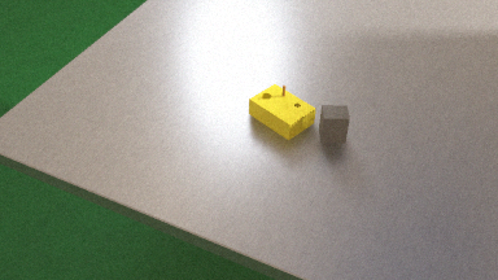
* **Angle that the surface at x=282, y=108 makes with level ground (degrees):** 0°
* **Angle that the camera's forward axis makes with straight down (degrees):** 48°
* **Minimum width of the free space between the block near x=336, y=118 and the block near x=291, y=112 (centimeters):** 1.5 cm
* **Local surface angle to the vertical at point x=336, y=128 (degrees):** 0°
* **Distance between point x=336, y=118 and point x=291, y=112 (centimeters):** 8.5 cm
